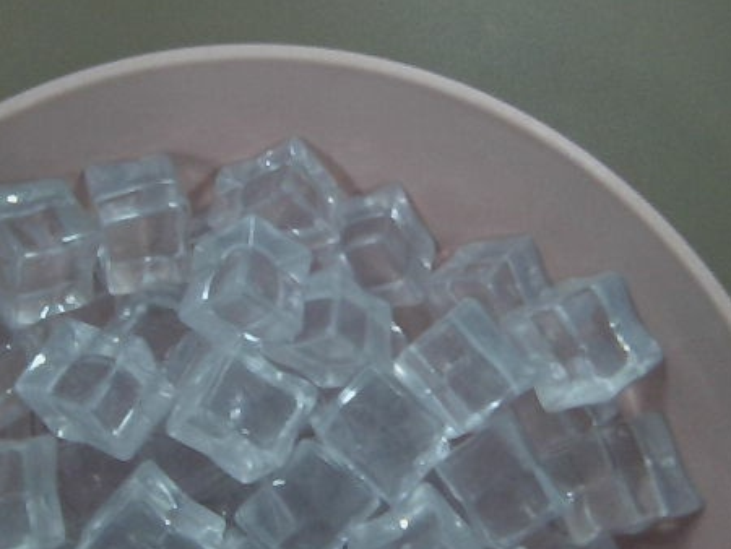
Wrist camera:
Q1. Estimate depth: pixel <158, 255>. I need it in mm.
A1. 170

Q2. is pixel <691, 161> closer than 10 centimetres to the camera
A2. no

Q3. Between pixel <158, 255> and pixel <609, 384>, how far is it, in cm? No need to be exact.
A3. 10

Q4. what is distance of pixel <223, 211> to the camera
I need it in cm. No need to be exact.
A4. 18

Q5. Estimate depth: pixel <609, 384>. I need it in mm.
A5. 163

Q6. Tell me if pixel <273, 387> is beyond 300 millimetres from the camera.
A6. no

